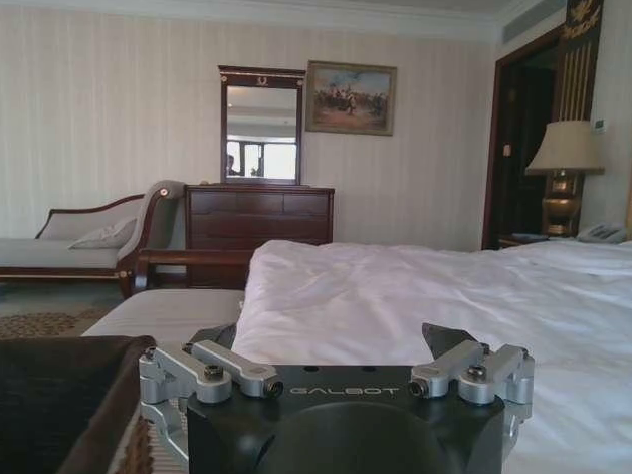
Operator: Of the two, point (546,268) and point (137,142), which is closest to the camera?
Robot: Point (546,268)
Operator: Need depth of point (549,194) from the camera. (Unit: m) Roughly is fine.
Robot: About 2.6 m
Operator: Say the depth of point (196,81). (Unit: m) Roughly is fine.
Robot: About 3.3 m
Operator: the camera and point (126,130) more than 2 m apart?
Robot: Yes
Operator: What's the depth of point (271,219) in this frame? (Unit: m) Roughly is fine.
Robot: About 3.1 m
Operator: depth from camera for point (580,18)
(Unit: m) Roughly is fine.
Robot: About 2.7 m
